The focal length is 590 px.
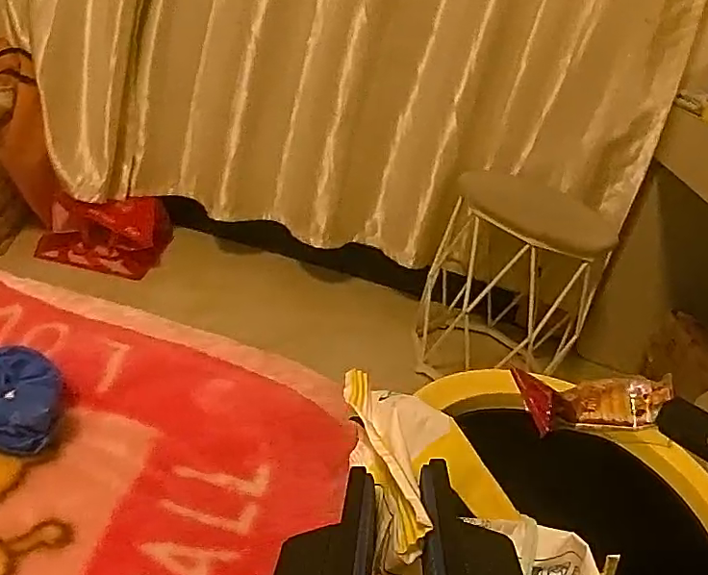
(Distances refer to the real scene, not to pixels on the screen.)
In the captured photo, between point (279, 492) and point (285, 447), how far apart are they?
3.6 centimetres

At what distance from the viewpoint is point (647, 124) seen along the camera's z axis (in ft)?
4.048

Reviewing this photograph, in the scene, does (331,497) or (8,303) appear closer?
(331,497)

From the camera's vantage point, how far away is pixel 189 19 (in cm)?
129.1

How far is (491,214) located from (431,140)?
32.4 centimetres

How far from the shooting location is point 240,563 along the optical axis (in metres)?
0.260

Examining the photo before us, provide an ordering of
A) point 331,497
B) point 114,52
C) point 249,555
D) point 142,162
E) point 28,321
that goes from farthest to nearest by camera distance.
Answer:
point 142,162 → point 114,52 → point 28,321 → point 331,497 → point 249,555

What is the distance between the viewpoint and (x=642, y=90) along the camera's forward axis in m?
1.198

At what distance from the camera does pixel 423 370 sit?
51.67 inches

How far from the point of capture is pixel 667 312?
4.678 ft

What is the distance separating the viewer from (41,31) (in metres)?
1.208

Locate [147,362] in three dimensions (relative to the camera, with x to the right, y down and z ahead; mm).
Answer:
(-133, 46, 364)

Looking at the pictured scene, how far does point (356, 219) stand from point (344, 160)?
0.159 m

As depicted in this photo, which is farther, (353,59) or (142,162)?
(142,162)

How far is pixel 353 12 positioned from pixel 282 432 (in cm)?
113.6

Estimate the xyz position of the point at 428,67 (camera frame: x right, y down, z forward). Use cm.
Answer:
(16.4, -50.5, 128.5)

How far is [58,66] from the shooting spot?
1240mm

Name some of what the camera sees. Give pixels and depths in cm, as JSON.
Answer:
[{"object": "white-and-yellow wrapper", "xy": [404, 431], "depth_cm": 14.0}, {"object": "pink blanket", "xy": [159, 464], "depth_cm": 30.3}]
